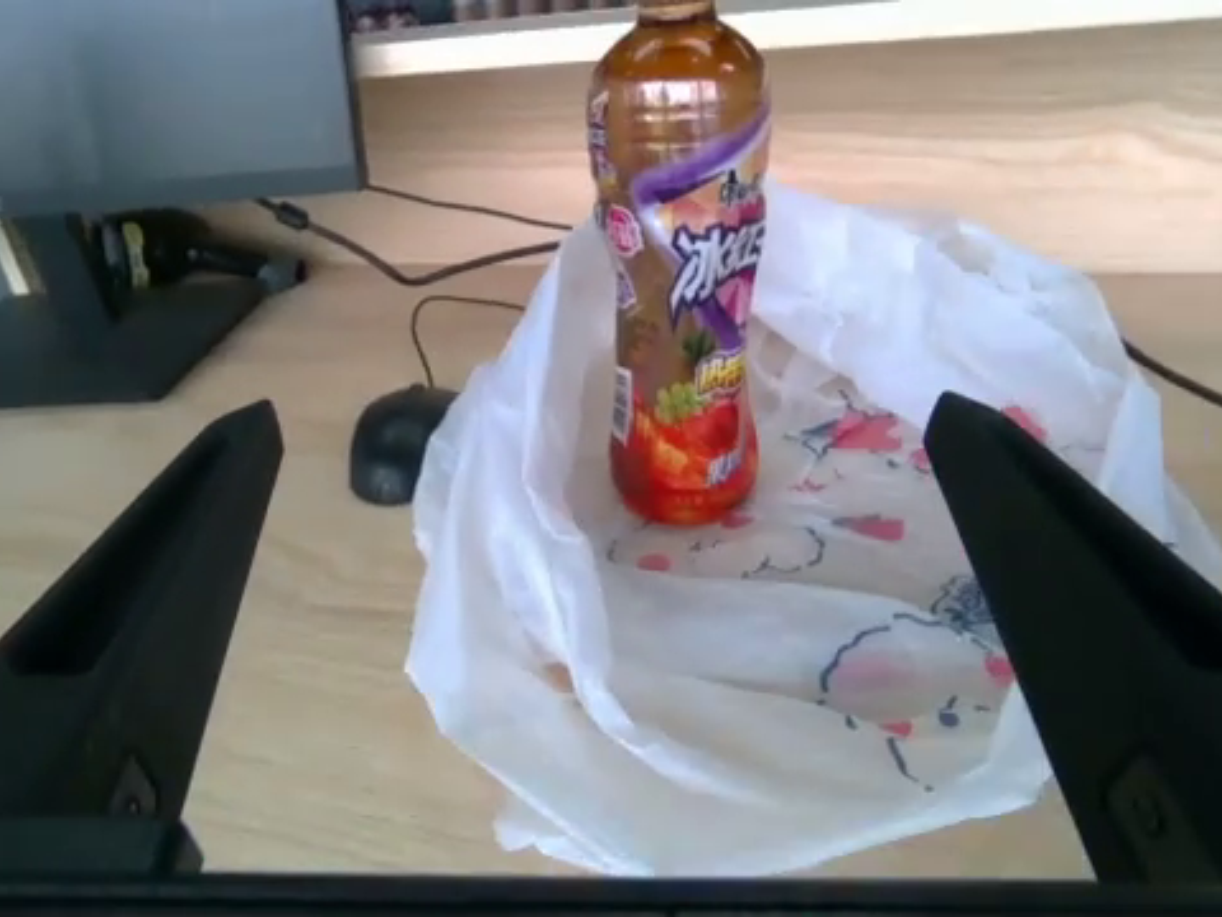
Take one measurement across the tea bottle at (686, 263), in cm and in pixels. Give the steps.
Physical size ≈ 5.3 cm
Opposite edges: (614, 263), (757, 263)
Size in the image = 757 - 614 = 143 px
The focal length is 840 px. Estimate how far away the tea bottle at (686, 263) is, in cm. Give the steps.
Depth = focal length · physical size / size in the image = 840 · 5.3 / 143 = 31.1 cm
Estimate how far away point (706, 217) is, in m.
0.289
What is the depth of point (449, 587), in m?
0.281
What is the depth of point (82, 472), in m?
0.469
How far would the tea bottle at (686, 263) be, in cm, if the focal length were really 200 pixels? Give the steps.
Depth = focal length · physical size / size in the image = 200 · 5.3 / 143 = 7.4 cm
